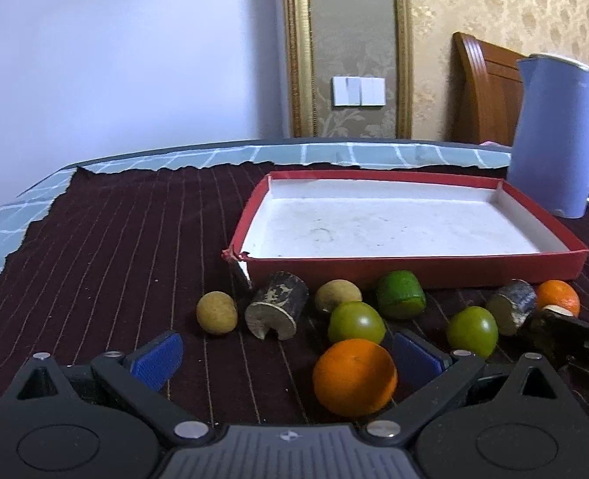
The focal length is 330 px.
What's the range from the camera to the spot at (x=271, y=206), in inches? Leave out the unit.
14.7
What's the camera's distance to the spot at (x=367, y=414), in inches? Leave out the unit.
5.7
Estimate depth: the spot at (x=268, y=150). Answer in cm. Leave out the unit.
61.3
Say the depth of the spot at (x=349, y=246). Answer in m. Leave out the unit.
0.298
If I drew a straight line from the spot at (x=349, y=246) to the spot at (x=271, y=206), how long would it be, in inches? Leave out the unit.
4.6
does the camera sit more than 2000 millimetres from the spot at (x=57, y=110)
no
